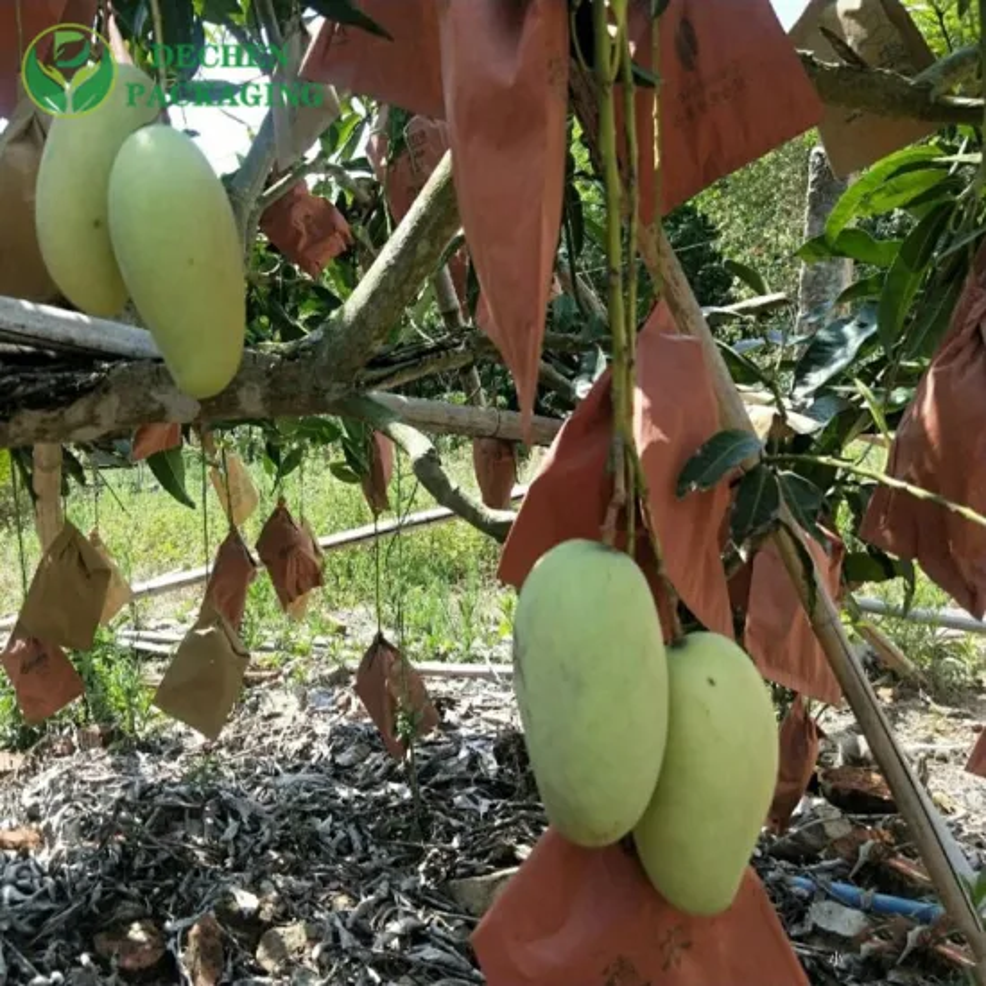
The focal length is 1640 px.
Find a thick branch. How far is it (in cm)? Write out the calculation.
Pixel: (432, 468)
Edge pixels: (348, 398), (506, 538)
Size in the image = sqrt((506 - 348)^2 + (538 - 398)^2) = 211 px
Actual size: about 22.2 cm
Distance = focal length * actual size / size in the image = 1640 * 22.2 / 211 = 172.5 cm
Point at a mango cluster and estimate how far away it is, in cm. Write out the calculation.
Pixel: (642, 726)
Edge pixels: (545, 554), (735, 895)
Size in the image = sqrt((735 - 545)^2 + (895 - 554)^2) = 390 px
Actual size: about 21.7 cm
Distance = focal length * actual size / size in the image = 1640 * 21.7 / 390 = 91.3 cm
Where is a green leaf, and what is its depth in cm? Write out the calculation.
Pixel: (909, 275)
Edge pixels: (881, 341), (943, 203)
Size in the image = sqrt((943 - 881)^2 + (341 - 203)^2) = 151 px
Actual size: about 14.1 cm
Distance = focal length * actual size / size in the image = 1640 * 14.1 / 151 = 153.1 cm
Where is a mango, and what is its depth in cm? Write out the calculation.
Pixel: (592, 691)
Edge pixels: (581, 540), (599, 845)
Size in the image = sqrt((599 - 581)^2 + (845 - 540)^2) = 306 px
Actual size: about 16.7 cm
Distance = focal length * actual size / size in the image = 1640 * 16.7 / 306 = 89.5 cm
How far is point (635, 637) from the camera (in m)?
0.90
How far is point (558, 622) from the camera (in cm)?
90.5
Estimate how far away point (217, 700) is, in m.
2.20
